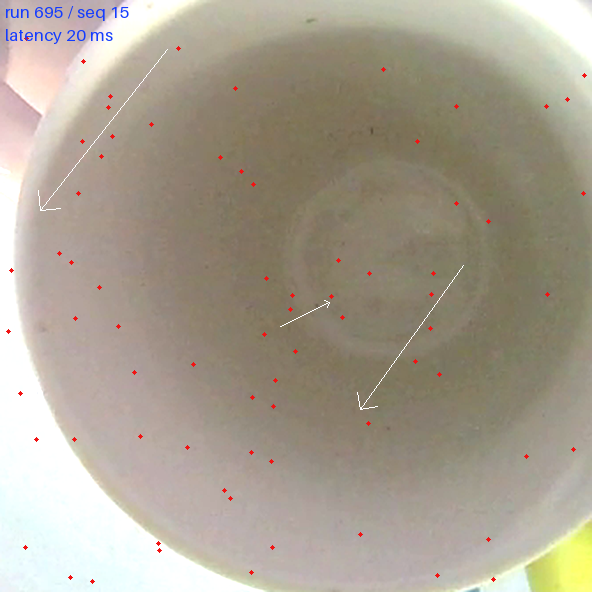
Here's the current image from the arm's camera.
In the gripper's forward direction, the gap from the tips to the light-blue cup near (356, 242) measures 0.094 m.
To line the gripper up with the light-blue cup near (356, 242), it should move 0.029 m to the right and 0.002 m up.
